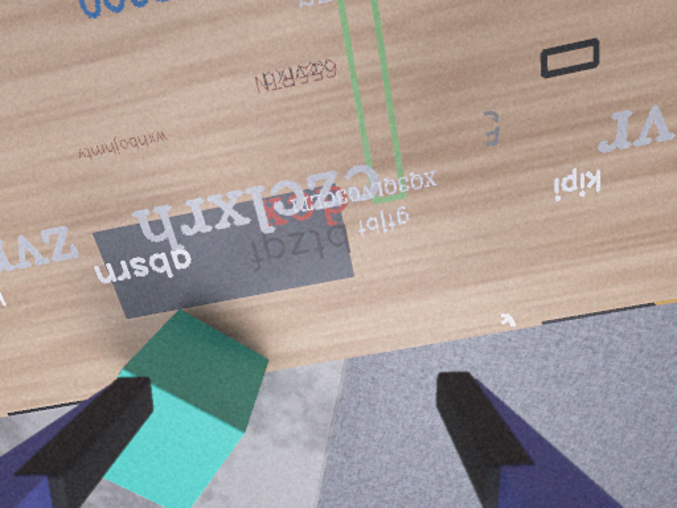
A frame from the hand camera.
The cube at pixel (x=188, y=410) is how far from point (x=558, y=188)? (in meters) Roughly is fine. Tell me briefly.
Close to 0.16m.

Report the point-to-point distance between point (x=243, y=214) and point (x=665, y=94). (in meters) Roughly is fine. Tell me briefly.
Somewhere around 0.16m.

Figure out whether point (x=243, y=214) or the cube at pixel (x=188, y=410) is nearer the camera. Answer in a sentence.
The nearer one is the cube at pixel (x=188, y=410).

Distance from camera: which is greater, point (x=602, y=420) or point (x=176, y=253)? Tell me briefly.
Point (x=602, y=420), by depth.

how far away is point (x=635, y=73) from the camera in this shot
(in meters) Roughly is fine. Tell me briefly.
Roughly 0.13m.

From where this photo was taken, how far away is point (x=665, y=94)? (in meters) Roughly is fine. Tell me briefly.
0.14m from the camera.

Now find how far point (x=635, y=73) is from point (x=176, y=253). (in meters) Roughly is fine. Tell me briefly.
Estimated: 0.18m.

